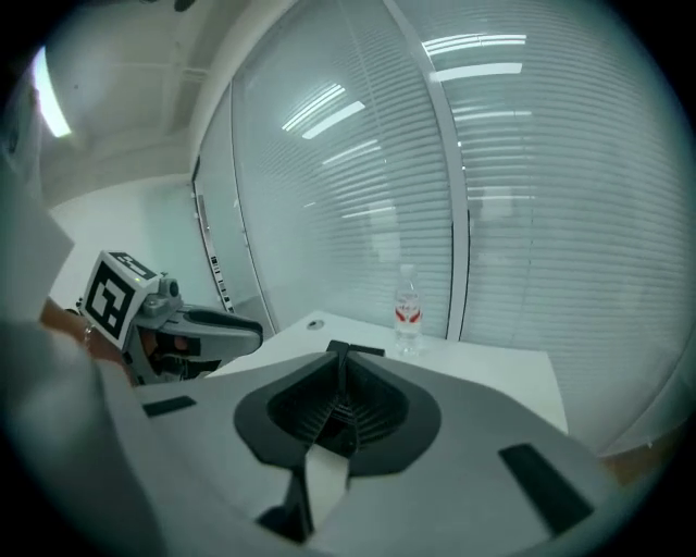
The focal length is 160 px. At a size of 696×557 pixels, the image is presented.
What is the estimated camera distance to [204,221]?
2.079 m

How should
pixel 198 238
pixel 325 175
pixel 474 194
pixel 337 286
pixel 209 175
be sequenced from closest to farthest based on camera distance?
pixel 474 194 < pixel 325 175 < pixel 337 286 < pixel 209 175 < pixel 198 238

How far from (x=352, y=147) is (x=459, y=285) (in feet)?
1.600

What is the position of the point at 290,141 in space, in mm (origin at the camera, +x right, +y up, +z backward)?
(-231, 533, -535)

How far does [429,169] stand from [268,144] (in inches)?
28.65

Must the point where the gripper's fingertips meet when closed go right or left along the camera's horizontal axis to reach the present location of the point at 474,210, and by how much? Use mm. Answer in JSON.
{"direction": "right", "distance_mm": 297}

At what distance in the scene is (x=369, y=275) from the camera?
54.7 centimetres

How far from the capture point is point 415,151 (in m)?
0.338

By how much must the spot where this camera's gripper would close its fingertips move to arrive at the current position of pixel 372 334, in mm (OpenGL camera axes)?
(85, -141, -402)

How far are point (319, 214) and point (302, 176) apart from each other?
0.552 feet

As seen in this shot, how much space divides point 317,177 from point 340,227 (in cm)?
20.4

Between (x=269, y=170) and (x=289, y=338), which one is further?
(x=269, y=170)

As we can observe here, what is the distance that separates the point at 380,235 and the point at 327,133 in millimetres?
388

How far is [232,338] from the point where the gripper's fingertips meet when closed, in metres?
0.114

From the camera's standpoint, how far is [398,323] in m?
0.359

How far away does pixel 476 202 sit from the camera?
30.0cm

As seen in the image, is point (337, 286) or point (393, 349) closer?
point (393, 349)

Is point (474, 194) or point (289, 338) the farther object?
point (289, 338)

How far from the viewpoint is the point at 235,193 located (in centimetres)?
90.2

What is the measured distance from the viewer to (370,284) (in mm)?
555

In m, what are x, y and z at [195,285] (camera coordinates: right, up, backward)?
(-2.467, -0.180, -2.077)

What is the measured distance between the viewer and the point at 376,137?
374mm

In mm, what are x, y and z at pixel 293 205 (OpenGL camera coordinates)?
(-231, 291, -639)

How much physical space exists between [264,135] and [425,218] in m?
0.828

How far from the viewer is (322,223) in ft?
1.911

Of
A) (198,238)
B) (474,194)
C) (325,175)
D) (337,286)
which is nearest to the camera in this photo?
(474,194)

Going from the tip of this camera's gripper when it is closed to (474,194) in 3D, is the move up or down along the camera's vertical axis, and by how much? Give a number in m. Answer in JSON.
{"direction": "up", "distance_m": 0.235}
